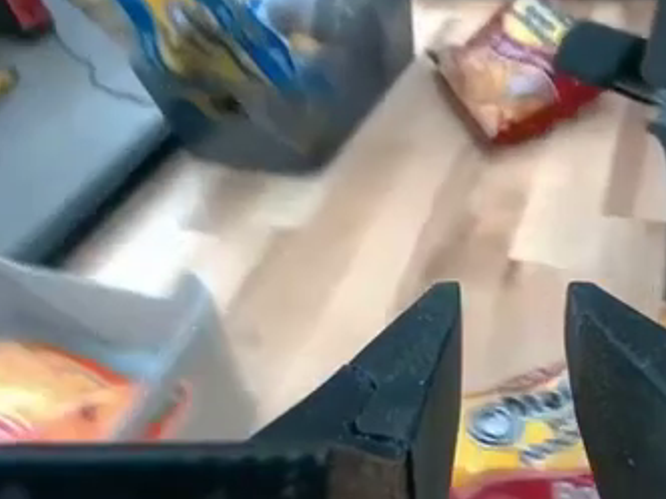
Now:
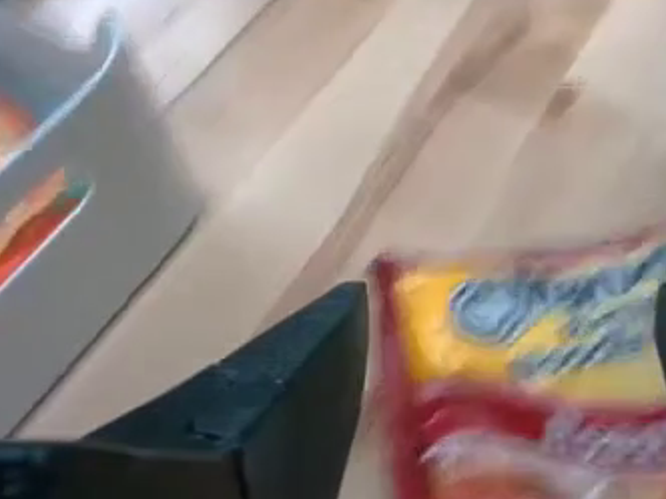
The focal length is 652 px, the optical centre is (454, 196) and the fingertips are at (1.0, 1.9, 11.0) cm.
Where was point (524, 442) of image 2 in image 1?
out of view
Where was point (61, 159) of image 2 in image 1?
[178, 380]
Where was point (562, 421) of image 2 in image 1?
[563, 483]
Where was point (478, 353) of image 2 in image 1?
[498, 453]
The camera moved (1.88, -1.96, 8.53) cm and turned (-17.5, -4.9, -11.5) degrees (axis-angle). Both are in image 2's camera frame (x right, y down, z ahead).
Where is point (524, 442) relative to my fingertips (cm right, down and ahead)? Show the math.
In image 1: out of view, so can't triangulate
Depth by eye ≈ 17.1 cm
Right of the camera = (x − centre x) × depth ÷ focal length = (524 − 454) × 17.1 ÷ 652 = 1.8 cm
Down from the camera = (y − centre y) × depth ÷ focal length = (442 − 196) × 17.1 ÷ 652 = 6.5 cm
Offset = (right, down, depth) − fingertips = (1.8, 6.5, 17.1) − (1.0, 1.9, 11.0) = (0.8, 4.6, 6.1) cm
Between the fingers? no
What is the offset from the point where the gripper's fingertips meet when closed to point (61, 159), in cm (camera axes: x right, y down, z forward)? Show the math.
In image 1: (178, 380)
Lens distortion: small
With the camera's turn undone = (178, 380) rotated by (17.5, 4.9, 11.5) degrees = (238, 125)
Shift in x = 238 − 61 = 177 px
Pixels from centre = 238 − 454 = -216 px
Depth = (focal length × move right − pixels from centre × move ahead) ÷ shift = (652 × 1.88 − (-216) × 8.53) ÷ 177 = (1225.76 − (-1842.48)) ÷ 177 = 3068.24 ÷ 177 = 17.3 cm
Right of the camera ≈ -10.6 cm
Down from the camera ≈ -1.0 cm
Offset = (right, down, depth) − fingertips = (-10.6, -1.0, 17.3) − (1.0, 1.9, 11.0) = (-11.6, -2.9, 6.3) cm
Between the fingers? no
